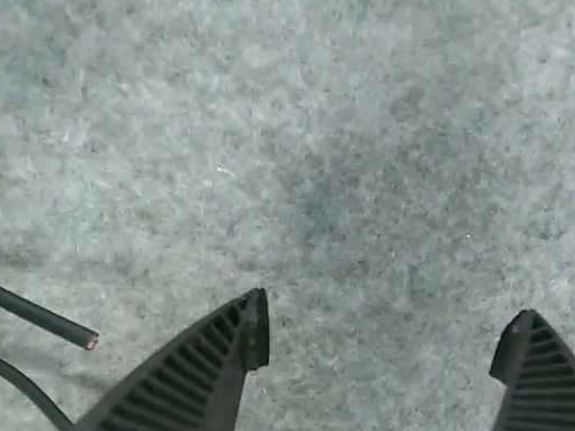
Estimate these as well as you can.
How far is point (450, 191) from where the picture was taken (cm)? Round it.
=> 18 cm
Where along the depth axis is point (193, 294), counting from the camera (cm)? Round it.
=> 18 cm
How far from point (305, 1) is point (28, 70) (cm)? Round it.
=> 10 cm
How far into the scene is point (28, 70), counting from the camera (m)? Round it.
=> 0.18 m
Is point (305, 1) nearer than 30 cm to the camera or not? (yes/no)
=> Yes
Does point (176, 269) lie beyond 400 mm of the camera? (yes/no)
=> No
